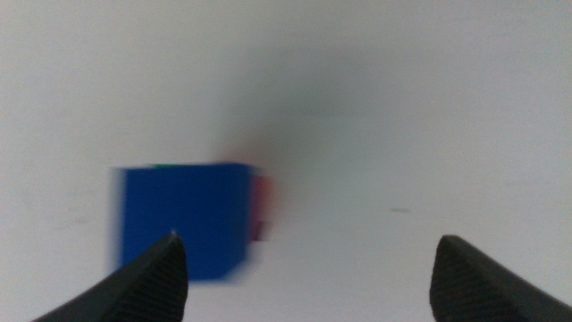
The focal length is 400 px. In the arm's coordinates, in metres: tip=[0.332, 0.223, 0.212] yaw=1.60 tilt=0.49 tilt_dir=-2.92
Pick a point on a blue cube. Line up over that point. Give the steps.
Blue cube: at (182, 220)
Spot straight below the gripper: (321, 233)
Gap right in the picture ≈ -0.059 m
Gap up in the picture ≈ 0.012 m
Picture right, in the arm's axes = (cos(yaw), sin(yaw)) = (cos(1.60), sin(1.60)) = (-0.029, 1.000)
Picture up, in the arm's axes = (-sin(yaw), cos(yaw)) = (-1.000, -0.029)
Move = gap right × picture right + gap up × picture up = -0.059 × (-0.029, 1.000) + 0.012 × (-1.000, -0.029) = (-0.010, -0.059) m
Target = tip + move = (0.332, 0.223) + (-0.010, -0.059) = (0.322, 0.164) m
Length of the move = √((-0.010)² + (-0.059)²) = 0.060 m
Lined up to begin with (within 0.02 m)? 0.060 ≥ 0.02, so no
